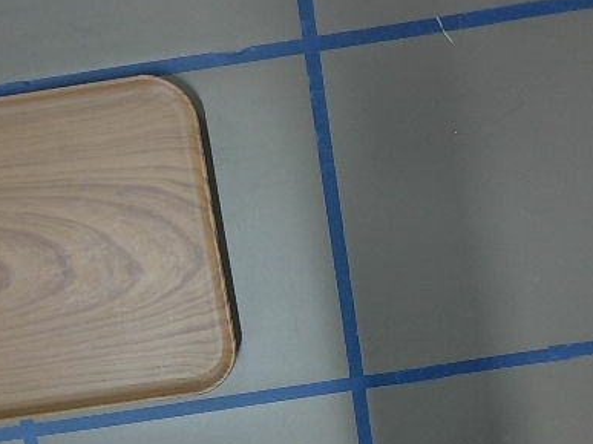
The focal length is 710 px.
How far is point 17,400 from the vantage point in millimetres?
508

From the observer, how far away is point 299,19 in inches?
18.49

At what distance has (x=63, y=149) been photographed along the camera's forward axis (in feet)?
1.572

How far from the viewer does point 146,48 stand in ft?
1.545

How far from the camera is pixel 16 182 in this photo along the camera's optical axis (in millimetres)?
482

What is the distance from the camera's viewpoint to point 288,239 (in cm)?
49.4

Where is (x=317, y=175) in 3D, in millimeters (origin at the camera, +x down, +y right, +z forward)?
(-32, 15, 487)

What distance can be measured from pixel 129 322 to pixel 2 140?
0.495ft

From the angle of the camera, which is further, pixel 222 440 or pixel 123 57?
pixel 222 440

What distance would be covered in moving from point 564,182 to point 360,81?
0.157m

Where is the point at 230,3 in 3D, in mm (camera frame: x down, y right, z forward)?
(-143, -43, 467)

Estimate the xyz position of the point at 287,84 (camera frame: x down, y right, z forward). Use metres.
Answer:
(-0.092, -0.006, 0.476)

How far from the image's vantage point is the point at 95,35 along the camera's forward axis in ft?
1.539

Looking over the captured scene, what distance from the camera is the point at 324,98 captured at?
1.570ft

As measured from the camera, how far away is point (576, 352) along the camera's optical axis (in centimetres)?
51.1

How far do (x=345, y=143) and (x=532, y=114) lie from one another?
0.418 feet

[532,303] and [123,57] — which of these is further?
[532,303]

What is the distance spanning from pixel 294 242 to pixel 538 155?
17.7 centimetres

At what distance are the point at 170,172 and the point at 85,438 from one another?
0.207m

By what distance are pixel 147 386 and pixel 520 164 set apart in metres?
0.304

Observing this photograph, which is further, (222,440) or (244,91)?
(222,440)
